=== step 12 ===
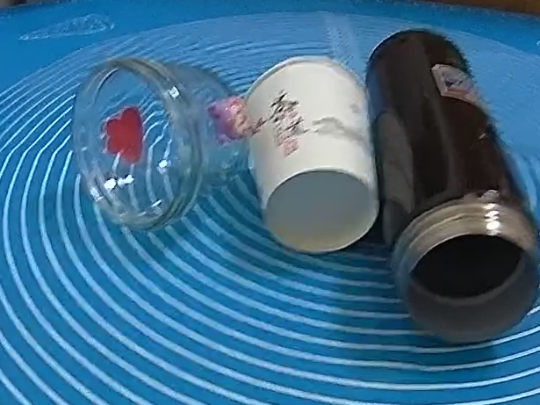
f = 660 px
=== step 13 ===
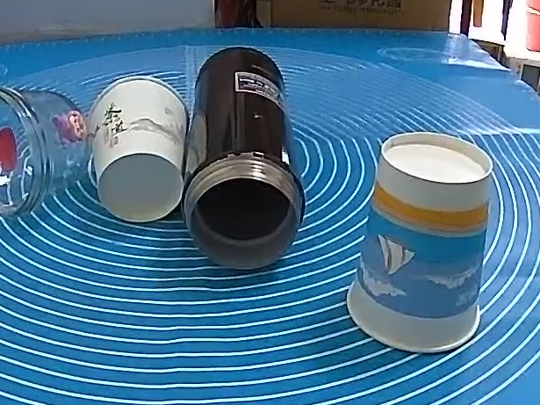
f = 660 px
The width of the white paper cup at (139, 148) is 57 mm.
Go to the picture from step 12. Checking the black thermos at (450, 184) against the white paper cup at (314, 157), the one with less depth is the black thermos.
